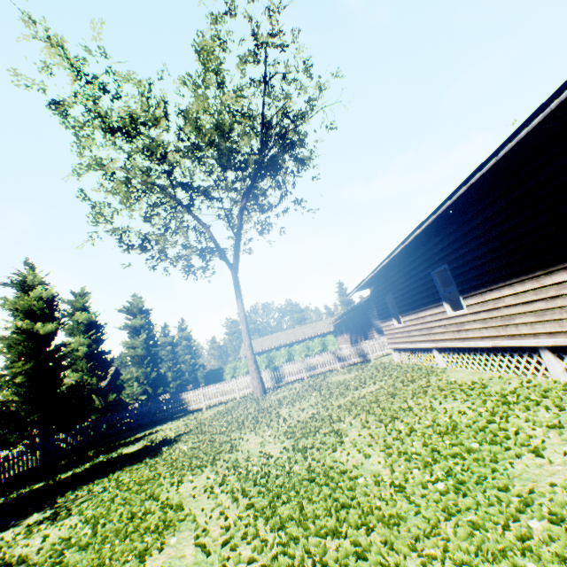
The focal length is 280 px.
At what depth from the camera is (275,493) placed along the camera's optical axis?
484cm

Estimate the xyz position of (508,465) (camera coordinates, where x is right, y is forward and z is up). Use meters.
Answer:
(3.05, 3.85, -2.47)

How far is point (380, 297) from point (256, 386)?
9612 mm

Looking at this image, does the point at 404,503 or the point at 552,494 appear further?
the point at 404,503

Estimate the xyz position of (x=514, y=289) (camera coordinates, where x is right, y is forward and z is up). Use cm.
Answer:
(536, 658, -13)

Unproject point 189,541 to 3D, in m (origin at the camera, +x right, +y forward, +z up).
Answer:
(-1.41, 4.23, -3.86)

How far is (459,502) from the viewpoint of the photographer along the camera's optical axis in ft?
11.2

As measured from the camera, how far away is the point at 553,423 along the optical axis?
445 centimetres

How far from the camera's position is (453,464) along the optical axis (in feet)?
13.5

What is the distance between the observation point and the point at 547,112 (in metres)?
3.75

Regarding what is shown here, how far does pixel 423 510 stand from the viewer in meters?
3.47

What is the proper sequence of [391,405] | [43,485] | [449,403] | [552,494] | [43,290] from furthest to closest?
[43,290]
[43,485]
[391,405]
[449,403]
[552,494]

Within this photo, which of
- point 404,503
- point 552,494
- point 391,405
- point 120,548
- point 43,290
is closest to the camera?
point 552,494

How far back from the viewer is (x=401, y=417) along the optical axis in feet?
21.9

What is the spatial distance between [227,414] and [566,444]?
13.1 m

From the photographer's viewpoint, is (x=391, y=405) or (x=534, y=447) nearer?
(x=534, y=447)

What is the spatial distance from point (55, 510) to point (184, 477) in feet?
11.1

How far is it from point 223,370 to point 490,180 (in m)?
44.5

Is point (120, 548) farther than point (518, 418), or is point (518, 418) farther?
point (518, 418)

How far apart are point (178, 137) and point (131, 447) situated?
15868 millimetres

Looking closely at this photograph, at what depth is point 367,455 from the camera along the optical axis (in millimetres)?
5246

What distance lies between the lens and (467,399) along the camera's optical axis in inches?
260

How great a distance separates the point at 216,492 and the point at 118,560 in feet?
5.94
